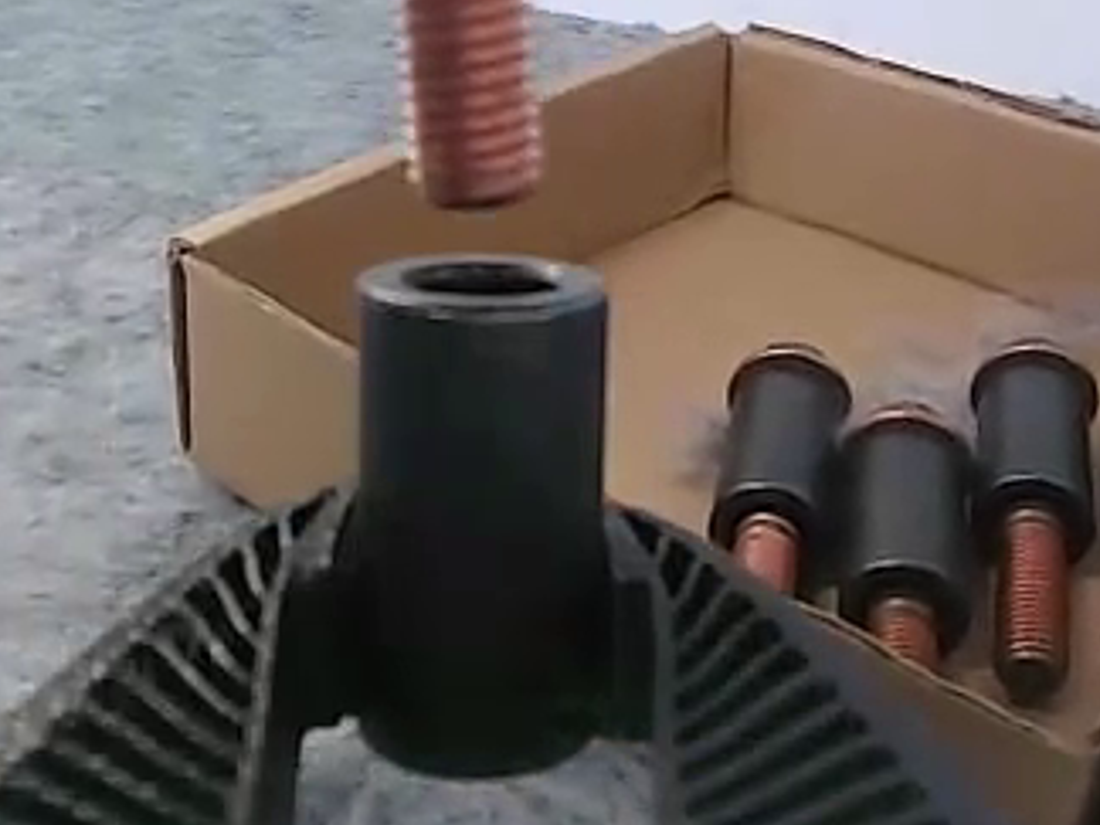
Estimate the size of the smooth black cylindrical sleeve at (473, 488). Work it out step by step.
Real size ≈ 3.8 cm
Edges: (473, 259), (473, 775)
Apparent size = 775 - 259 = 516 px
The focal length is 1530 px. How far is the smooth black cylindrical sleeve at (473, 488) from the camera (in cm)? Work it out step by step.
Distance from the camera = focal length · real size / apparent size = 1530 · 3.8 / 516 = 11.3 cm
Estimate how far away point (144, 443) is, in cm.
26.2
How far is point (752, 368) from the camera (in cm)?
25.3
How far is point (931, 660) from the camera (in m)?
0.208
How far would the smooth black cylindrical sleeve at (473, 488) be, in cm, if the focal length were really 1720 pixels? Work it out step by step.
Distance from the camera = focal length · real size / apparent size = 1720 · 3.8 / 516 = 12.7 cm
